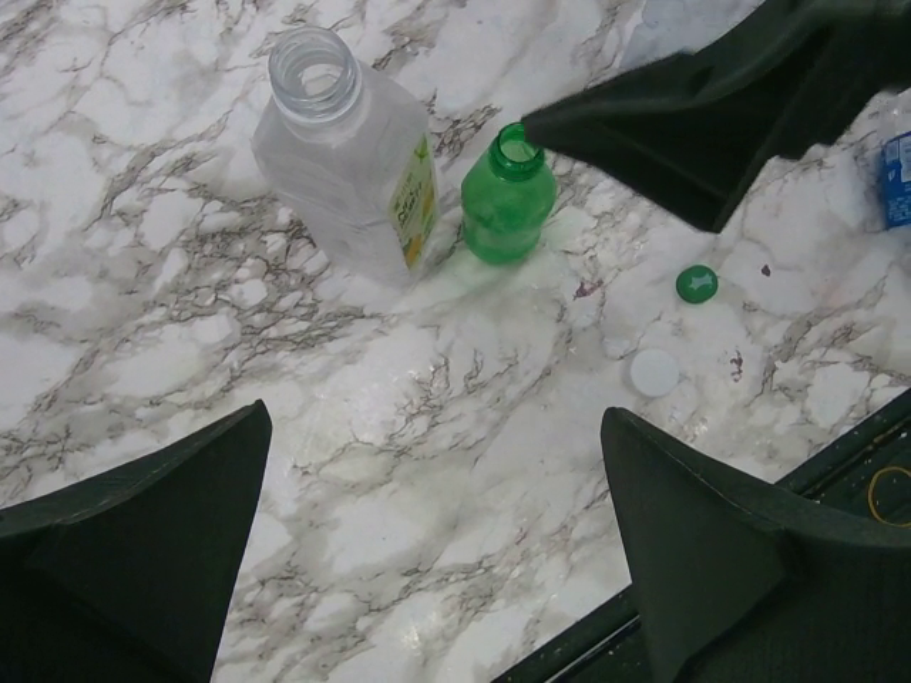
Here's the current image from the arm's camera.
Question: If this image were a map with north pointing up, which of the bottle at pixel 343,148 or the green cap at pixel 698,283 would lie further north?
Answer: The bottle

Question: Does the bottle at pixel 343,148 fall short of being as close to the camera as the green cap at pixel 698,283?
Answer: No

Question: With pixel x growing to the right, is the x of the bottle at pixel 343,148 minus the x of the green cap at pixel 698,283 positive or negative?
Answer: Negative

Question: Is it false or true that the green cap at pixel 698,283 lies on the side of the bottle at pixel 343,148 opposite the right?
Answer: False

